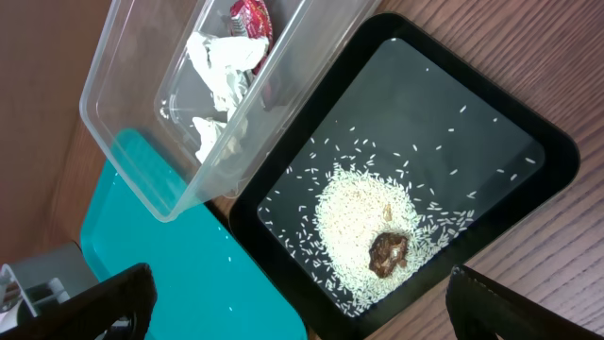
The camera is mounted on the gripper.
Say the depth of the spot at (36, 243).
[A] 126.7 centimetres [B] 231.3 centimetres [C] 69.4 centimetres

C

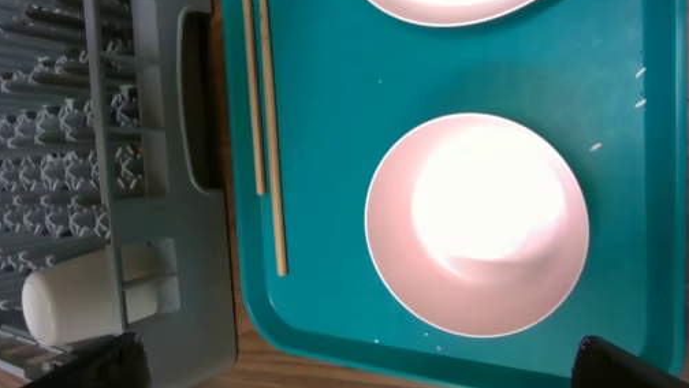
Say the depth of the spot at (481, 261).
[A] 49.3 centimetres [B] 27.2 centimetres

B

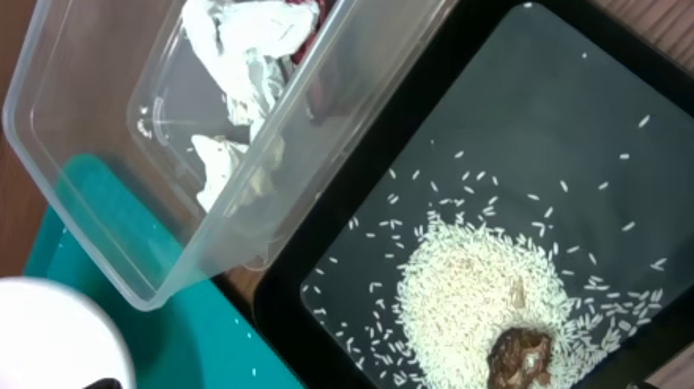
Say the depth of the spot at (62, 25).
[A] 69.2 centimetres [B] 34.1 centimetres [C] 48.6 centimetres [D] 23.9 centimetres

B

